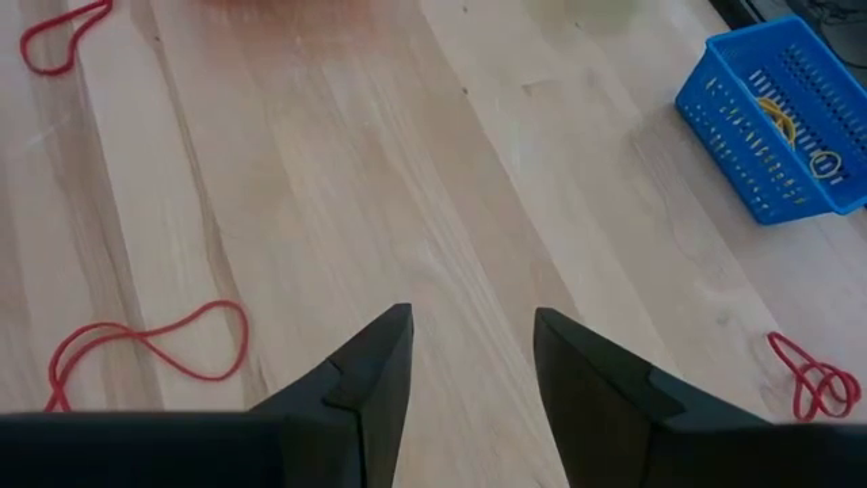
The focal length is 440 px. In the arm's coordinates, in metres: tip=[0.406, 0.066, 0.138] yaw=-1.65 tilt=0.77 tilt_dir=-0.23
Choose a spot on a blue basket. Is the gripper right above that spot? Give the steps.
Blue basket: at (768, 60)
Where the gripper would land: (417, 380)
Error right in the picture: about 0.293 m
Error up in the picture: about 0.266 m
Picture right, in the arm's axes = (cos(yaw), sin(yaw)) = (cos(-1.65), sin(-1.65)) = (-0.079, -0.997)
Picture up, in the arm's axes = (-sin(yaw), cos(yaw)) = (0.997, -0.079)
Move = error right * picture right + error up * picture up = 0.293 * (-0.079, -0.997) + 0.266 * (0.997, -0.079) = (0.242, -0.313) m
Goal = tip + move = (0.406, 0.066) + (0.242, -0.313) = (0.648, -0.247) m
Distance to move = sqrt(0.242^2 + (-0.313)^2) = 0.396 m
Lined up (within 0.02 m)? 0.396 >= 0.02, so no
